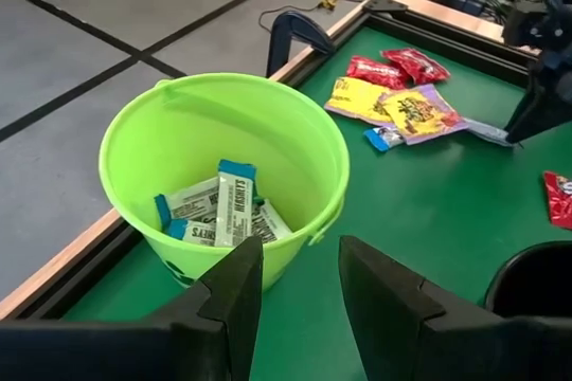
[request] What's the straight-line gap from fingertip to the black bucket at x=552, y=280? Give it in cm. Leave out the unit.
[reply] 18.1
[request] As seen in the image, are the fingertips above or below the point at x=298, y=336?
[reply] above
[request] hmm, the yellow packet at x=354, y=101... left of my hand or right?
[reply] right
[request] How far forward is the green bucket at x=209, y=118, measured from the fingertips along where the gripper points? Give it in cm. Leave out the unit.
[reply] 17.5
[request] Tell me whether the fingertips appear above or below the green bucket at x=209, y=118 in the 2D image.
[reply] below
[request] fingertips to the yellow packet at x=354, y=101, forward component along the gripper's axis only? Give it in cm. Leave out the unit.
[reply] 33.2
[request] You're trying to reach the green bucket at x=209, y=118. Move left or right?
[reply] left
